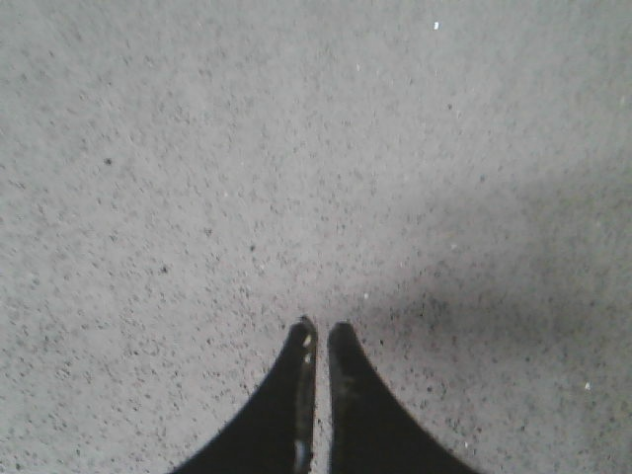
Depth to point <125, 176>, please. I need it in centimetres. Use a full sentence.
Seen from the camera, point <125, 176> lies at a depth of 34.5 cm.

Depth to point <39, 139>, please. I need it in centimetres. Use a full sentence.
Seen from the camera, point <39, 139> lies at a depth of 35.4 cm.

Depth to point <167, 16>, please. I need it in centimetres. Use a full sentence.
Seen from the camera, point <167, 16> lies at a depth of 39.1 cm.

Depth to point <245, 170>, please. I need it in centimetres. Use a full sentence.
Seen from the camera, point <245, 170> lies at a depth of 34.8 cm.

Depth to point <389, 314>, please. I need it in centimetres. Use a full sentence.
Seen from the camera, point <389, 314> lies at a depth of 31.5 cm.

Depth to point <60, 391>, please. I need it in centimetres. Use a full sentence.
Seen from the camera, point <60, 391> lies at a depth of 29.7 cm.

